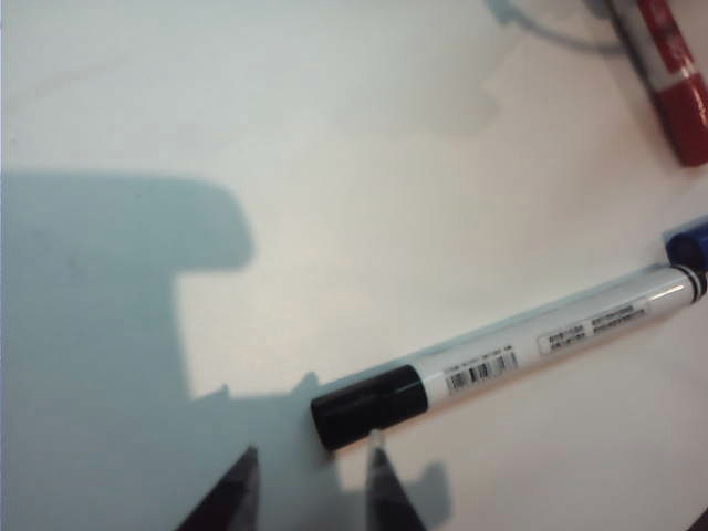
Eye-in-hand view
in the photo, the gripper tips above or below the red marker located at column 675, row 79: below
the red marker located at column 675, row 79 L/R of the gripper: right
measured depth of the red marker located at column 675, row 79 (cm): 18.4
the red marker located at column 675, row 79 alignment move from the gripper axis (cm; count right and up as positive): (12.2, 5.0)
